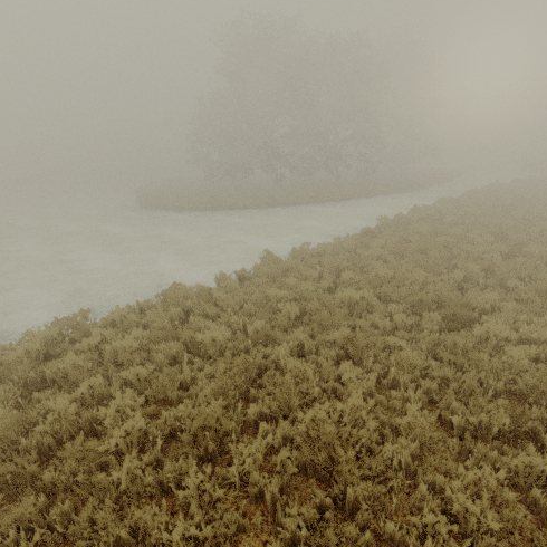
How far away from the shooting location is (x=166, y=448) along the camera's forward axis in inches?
199

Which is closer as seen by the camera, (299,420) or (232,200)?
(299,420)

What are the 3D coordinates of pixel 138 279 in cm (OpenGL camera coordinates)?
(-503, -24, -1358)

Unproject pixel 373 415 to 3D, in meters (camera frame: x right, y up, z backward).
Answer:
(1.43, -2.03, -4.97)

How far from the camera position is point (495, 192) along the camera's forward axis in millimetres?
27528

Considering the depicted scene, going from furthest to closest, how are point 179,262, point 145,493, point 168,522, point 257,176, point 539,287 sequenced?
1. point 257,176
2. point 179,262
3. point 539,287
4. point 145,493
5. point 168,522

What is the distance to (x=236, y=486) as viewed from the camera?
13.8 feet

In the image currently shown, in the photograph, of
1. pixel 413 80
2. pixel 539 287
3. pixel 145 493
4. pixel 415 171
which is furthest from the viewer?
pixel 415 171

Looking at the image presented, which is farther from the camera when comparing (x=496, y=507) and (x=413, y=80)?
(x=413, y=80)

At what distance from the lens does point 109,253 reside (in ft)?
58.0

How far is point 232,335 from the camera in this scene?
751 cm

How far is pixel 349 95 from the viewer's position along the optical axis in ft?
113

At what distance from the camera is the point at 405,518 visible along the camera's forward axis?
12.6 ft

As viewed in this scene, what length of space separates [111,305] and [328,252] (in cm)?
746

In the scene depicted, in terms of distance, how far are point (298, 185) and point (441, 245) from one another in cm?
2900

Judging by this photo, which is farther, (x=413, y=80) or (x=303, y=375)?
(x=413, y=80)

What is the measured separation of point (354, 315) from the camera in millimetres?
7768

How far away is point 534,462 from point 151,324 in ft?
23.9

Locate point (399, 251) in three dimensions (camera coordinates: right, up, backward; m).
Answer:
(4.49, 0.77, -12.63)
